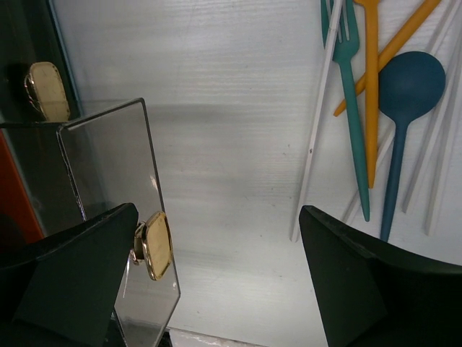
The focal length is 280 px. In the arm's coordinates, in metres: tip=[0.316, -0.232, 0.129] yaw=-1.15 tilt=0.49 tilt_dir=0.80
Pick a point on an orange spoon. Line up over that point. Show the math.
Orange spoon: at (422, 12)
Spot straight below the gripper: (246, 145)
Error right in the image ≈ 0.110 m
Error up in the image ≈ 0.099 m
Image right, in the arm's axes = (cos(yaw), sin(yaw)) = (cos(-1.15), sin(-1.15)) = (0.408, -0.913)
Image up, in the arm's axes = (-sin(yaw), cos(yaw)) = (0.913, 0.408)
Move = error right * image right + error up * image up = 0.110 * (0.408, -0.913) + 0.099 * (0.913, 0.408) = (0.135, -0.060) m
New position = tip + move = (0.316, -0.232) + (0.135, -0.060) = (0.451, -0.292) m
Distance to move = sqrt(0.135^2 + (-0.060)^2) = 0.148 m
Lined up to begin with (within 0.02 m)? 0.148 >= 0.02, so no
